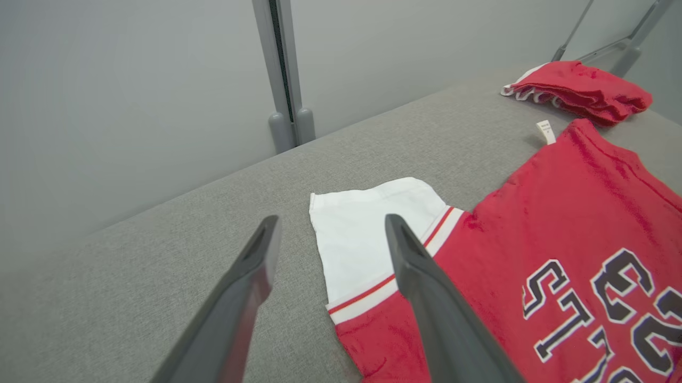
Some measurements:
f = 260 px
| lens-to-grey post seen at 282,68 distance | 53.7 cm |
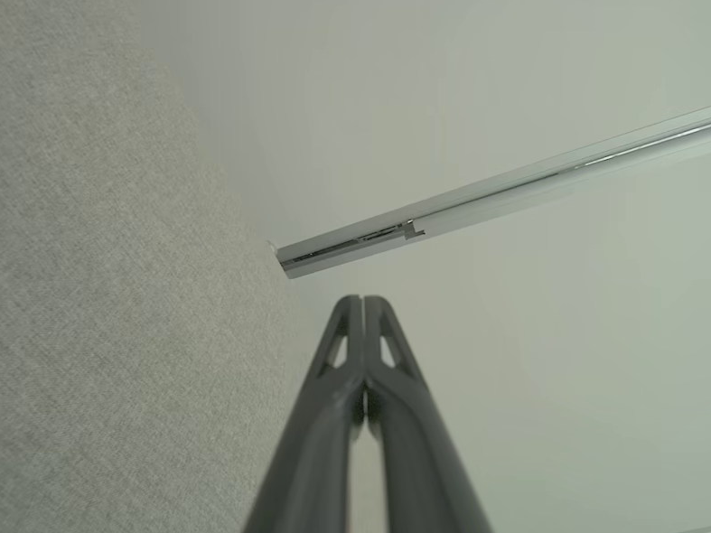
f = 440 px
| lens-to-point at 167,396 distance | 22.6 cm |
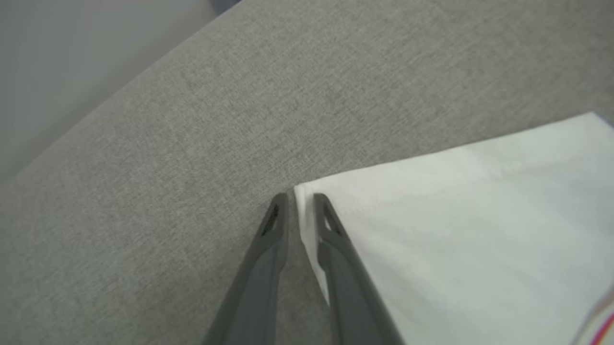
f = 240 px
| lens-to-white sleeve seen at 455,215 distance | 9.4 cm |
